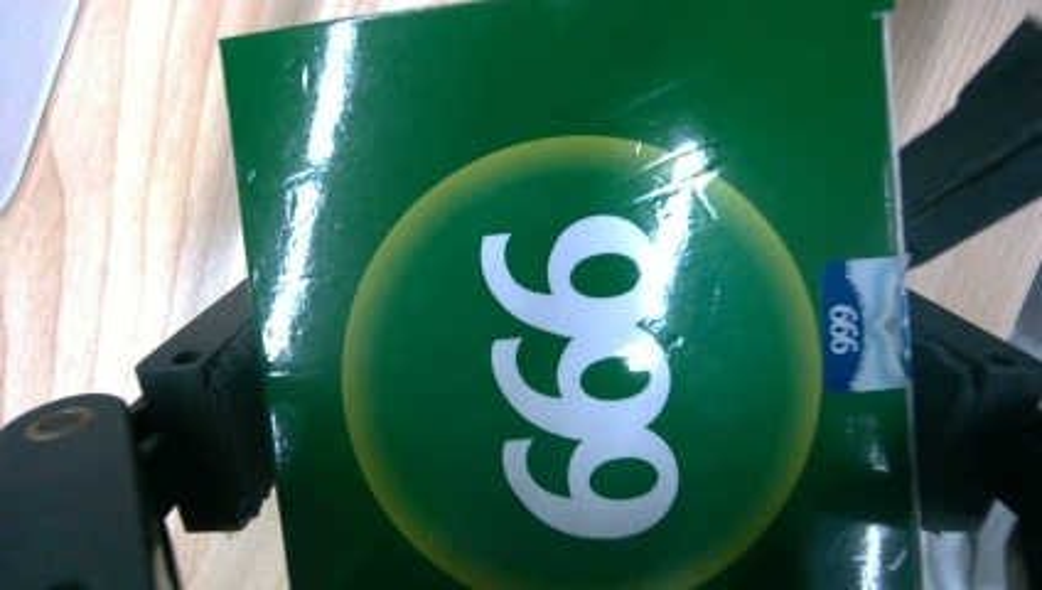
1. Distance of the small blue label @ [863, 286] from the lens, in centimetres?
Approx. 5.6 cm.
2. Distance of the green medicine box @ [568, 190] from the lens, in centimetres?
Approx. 5.6 cm.
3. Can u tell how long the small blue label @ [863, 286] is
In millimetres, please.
Approx. 14 mm.
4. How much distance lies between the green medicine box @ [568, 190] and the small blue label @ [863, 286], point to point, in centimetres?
Approx. 3.3 cm.
